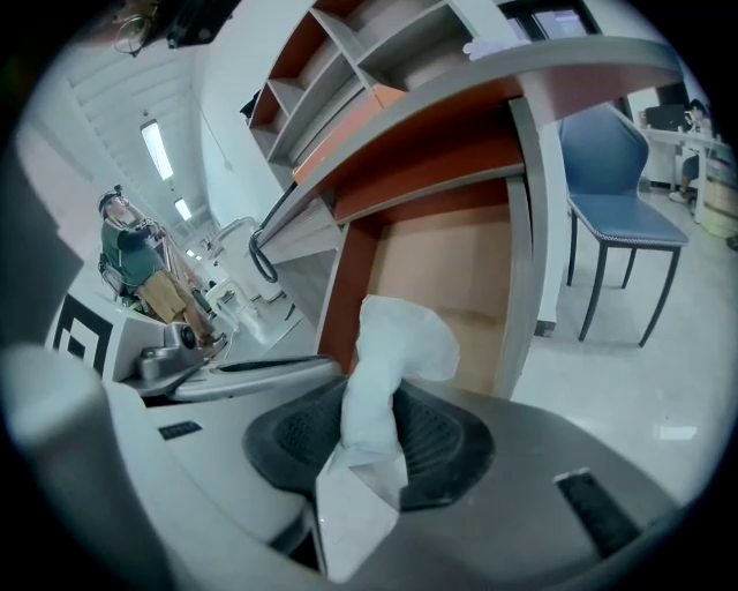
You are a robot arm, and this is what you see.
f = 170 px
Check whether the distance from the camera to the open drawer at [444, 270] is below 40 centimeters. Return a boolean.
true
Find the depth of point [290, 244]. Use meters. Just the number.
0.372
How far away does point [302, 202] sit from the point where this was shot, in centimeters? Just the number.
19.3
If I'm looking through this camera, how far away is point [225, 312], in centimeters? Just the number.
139.2
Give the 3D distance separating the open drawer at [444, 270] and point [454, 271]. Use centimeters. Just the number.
1.2
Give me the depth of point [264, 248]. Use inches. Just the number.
20.9
